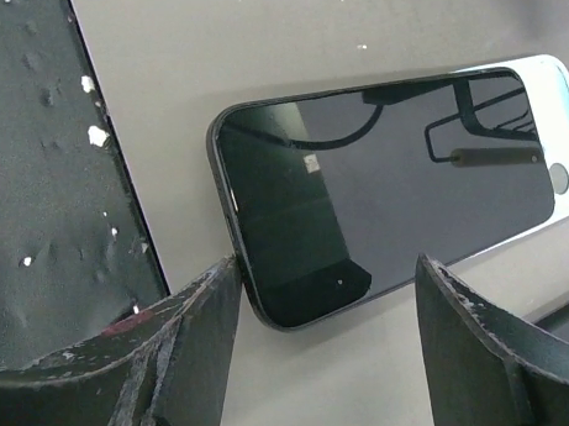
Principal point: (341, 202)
**With the camera at the origin and axes x right, y down, z forward, what are the coordinates of the black phone in inches?**
[0.6, -0.1, 7.4]

